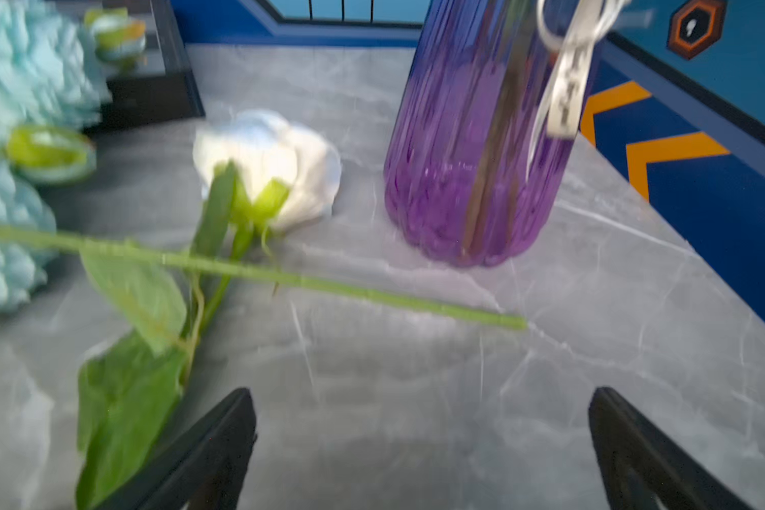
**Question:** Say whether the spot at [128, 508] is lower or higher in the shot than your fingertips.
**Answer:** lower

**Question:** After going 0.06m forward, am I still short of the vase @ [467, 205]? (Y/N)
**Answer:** Y

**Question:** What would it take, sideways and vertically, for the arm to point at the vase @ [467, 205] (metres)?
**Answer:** right: 0.023, up: 0.012

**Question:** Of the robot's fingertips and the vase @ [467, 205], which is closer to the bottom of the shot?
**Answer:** the robot's fingertips

